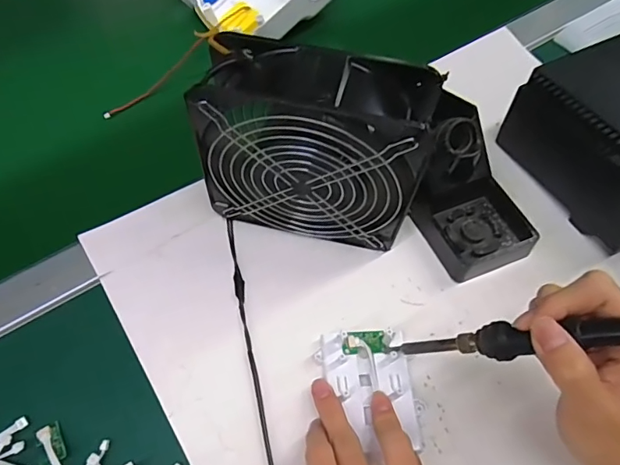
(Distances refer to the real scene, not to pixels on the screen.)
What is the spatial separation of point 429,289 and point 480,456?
120 mm

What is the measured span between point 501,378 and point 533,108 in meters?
0.217

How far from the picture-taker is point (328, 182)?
0.328 metres

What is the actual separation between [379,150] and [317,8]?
29.2 cm

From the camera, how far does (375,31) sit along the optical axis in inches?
30.23

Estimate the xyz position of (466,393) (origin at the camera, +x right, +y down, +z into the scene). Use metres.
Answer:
(0.109, 0.113, 0.344)

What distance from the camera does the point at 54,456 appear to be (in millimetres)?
301

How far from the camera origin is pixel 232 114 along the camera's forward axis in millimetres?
290

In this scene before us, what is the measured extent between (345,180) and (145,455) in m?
0.223

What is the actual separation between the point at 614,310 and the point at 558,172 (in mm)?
184

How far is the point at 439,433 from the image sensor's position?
0.331 meters

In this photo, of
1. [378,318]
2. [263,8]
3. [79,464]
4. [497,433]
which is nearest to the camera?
[79,464]

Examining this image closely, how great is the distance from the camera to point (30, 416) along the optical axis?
321mm

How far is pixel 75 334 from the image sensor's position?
35.7cm

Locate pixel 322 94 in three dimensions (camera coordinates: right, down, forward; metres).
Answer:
(0.007, -0.080, 0.279)

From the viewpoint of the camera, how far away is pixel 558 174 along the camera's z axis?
409 millimetres

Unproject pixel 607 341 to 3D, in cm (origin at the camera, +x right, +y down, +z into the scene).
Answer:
(15.0, 5.5, 25.3)

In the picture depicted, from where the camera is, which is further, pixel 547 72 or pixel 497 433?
pixel 547 72

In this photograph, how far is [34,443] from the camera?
1.013ft

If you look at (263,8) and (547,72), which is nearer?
(547,72)

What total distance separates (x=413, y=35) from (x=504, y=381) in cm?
57.8

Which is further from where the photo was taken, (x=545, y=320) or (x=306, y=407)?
(x=306, y=407)

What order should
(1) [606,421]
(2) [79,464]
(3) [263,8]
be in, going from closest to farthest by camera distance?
1. (1) [606,421]
2. (2) [79,464]
3. (3) [263,8]
